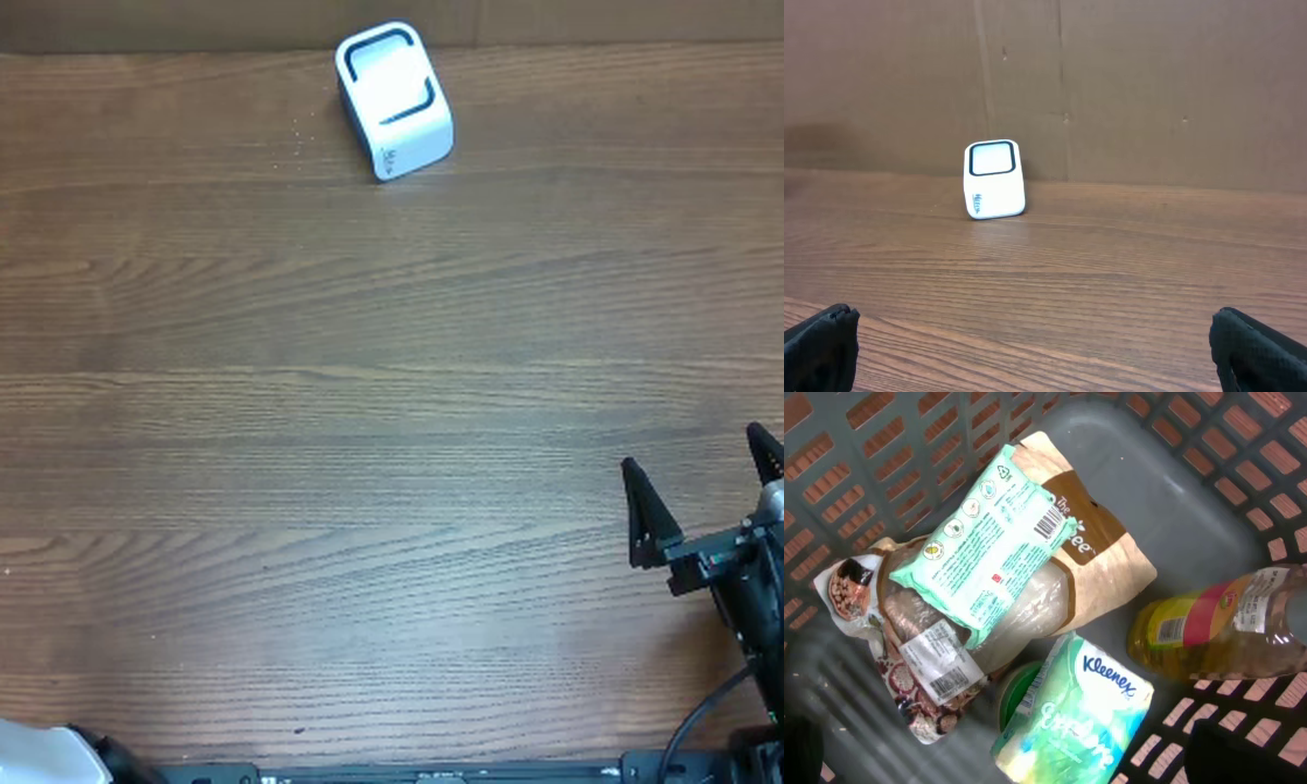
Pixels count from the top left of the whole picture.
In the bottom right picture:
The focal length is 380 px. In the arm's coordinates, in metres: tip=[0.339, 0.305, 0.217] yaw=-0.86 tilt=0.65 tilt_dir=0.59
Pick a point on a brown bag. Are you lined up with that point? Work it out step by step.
Brown bag: at (1106, 556)
Spot straight below the gripper: (972, 696)
Error right in the picture ≈ 0.102 m
Error up in the picture ≈ 0.106 m
Picture right, in the arm's axes = (cos(yaw), sin(yaw)) = (cos(-0.86), sin(-0.86)) = (0.652, -0.758)
Picture up, in the arm's axes = (-sin(yaw), cos(yaw)) = (0.758, 0.652)
Move = error right × picture right + error up × picture up = 0.102 × (0.652, -0.758) + 0.106 × (0.758, 0.652) = (0.147, -0.008) m
New position = tip + move = (0.339, 0.305) + (0.147, -0.008) = (0.486, 0.297) m
Distance to move = √(0.147² + (-0.008)²) = 0.147 m
Lined up (within 0.02 m)? 0.147 ≥ 0.02, so no
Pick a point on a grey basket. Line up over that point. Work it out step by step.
Grey basket: at (1148, 472)
Spot straight below the gripper: (972, 696)
Error right in the picture ≈ 0.150 m
Error up in the picture ≈ 0.188 m
Picture right, in the arm's axes = (cos(yaw), sin(yaw)) = (cos(-0.86), sin(-0.86)) = (0.652, -0.758)
Picture up, in the arm's axes = (-sin(yaw), cos(yaw)) = (0.758, 0.652)
Move = error right × picture right + error up × picture up = 0.150 × (0.652, -0.758) + 0.188 × (0.758, 0.652) = (0.240, 0.009) m
New position = tip + move = (0.339, 0.305) + (0.240, 0.009) = (0.579, 0.314) m
Distance to move = √(0.240² + 0.009²) = 0.240 m
Lined up already (within 0.02 m)? 0.240 ≥ 0.02, so no
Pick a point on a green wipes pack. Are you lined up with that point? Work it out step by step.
Green wipes pack: at (985, 544)
Spot straight below the gripper: (972, 696)
Error right in the picture ≈ 0.006 m
Error up in the picture ≈ 0.099 m
Picture right, in the arm's axes = (cos(yaw), sin(yaw)) = (cos(-0.86), sin(-0.86)) = (0.652, -0.758)
Picture up, in the arm's axes = (-sin(yaw), cos(yaw)) = (0.758, 0.652)
Move = error right × picture right + error up × picture up = 0.006 × (0.652, -0.758) + 0.099 × (0.758, 0.652) = (0.079, 0.060) m
New position = tip + move = (0.339, 0.305) + (0.079, 0.060) = (0.418, 0.365) m
Distance to move = √(0.079² + 0.060²) = 0.099 m
Lined up (within 0.02 m)? 0.099 ≥ 0.02, so no
